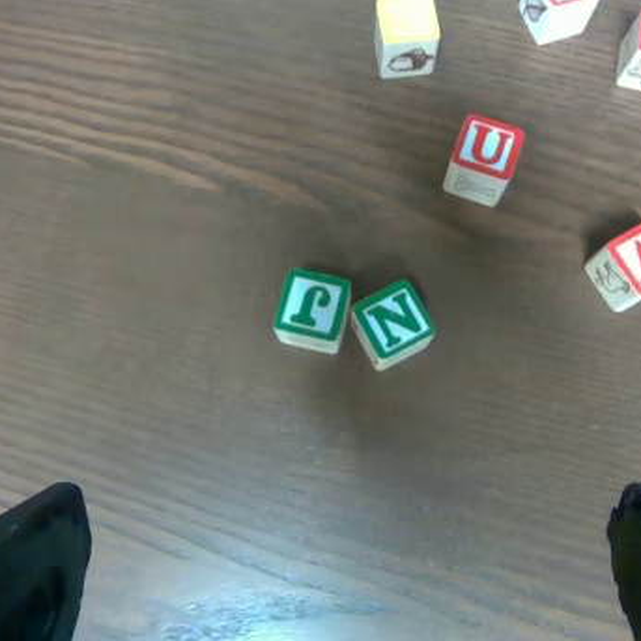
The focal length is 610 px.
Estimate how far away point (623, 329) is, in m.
0.30
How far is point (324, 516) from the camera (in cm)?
28.0
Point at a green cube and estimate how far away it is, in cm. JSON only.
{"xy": [391, 322], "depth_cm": 27.3}
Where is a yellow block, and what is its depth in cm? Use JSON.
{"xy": [408, 21], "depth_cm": 31.6}
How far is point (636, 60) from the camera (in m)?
0.32
